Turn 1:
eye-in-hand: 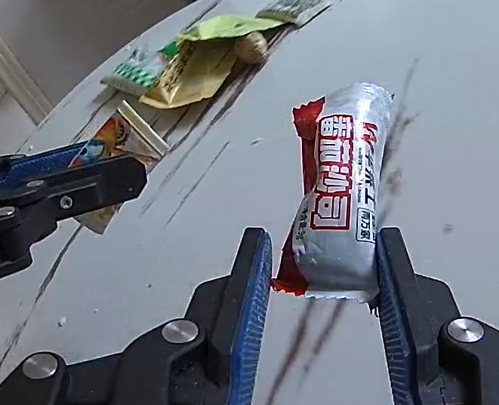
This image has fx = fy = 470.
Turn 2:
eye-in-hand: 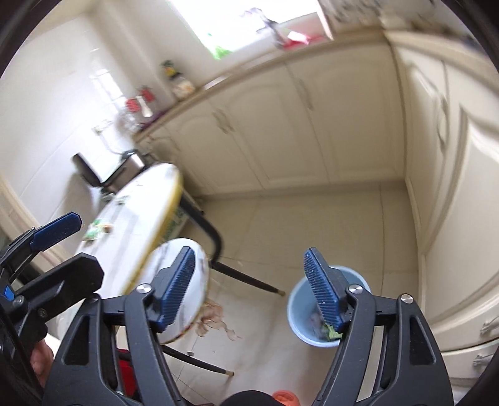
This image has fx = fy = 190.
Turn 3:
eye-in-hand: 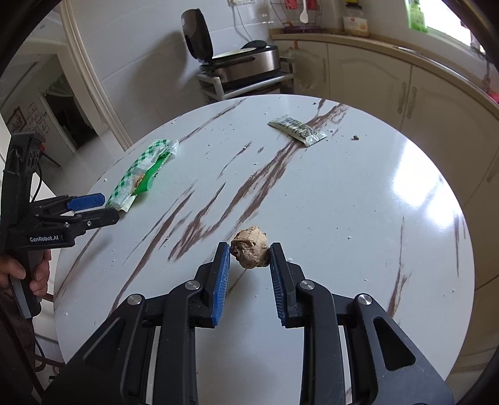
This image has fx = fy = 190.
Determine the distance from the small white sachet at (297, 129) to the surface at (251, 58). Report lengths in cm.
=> 66.7
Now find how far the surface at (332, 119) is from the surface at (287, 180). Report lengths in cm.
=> 13.8
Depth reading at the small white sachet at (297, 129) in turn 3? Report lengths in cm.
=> 22.0
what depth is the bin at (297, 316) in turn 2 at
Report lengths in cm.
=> 49.1
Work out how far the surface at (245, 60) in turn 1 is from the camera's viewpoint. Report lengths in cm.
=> 34.6
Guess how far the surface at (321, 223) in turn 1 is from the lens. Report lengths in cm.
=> 10.3
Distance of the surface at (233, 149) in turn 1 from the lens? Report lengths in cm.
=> 28.7
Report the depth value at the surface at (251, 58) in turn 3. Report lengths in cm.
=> 64.4
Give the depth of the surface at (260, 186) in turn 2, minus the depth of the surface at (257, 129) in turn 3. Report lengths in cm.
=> 92.9
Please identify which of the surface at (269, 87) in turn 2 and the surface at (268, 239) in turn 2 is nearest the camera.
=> surface at (269, 87) in turn 2
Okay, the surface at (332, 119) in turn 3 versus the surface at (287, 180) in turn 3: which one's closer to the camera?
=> surface at (287, 180) in turn 3
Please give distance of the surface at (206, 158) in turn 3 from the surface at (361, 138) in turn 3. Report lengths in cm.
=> 19.8
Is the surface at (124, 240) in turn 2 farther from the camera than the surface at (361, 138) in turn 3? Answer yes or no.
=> Yes.
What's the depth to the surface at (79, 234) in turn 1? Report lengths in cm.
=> 30.9
